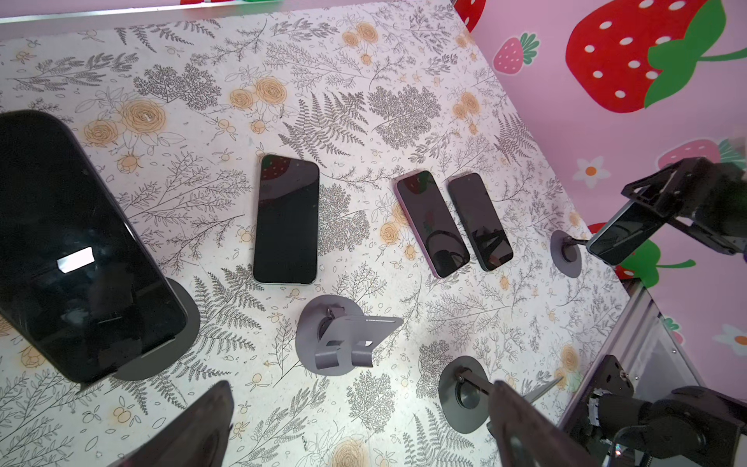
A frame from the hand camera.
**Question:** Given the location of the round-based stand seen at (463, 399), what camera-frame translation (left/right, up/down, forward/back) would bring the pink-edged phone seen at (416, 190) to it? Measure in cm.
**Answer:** Right by 5.1 cm / down by 25.4 cm / back by 4.1 cm.

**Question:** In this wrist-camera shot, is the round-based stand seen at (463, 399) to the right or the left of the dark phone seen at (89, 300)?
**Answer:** Right.

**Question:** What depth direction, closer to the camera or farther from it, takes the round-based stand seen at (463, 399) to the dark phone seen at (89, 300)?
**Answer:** Closer.

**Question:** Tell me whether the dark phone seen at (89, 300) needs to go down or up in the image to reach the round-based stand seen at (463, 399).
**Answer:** Down.

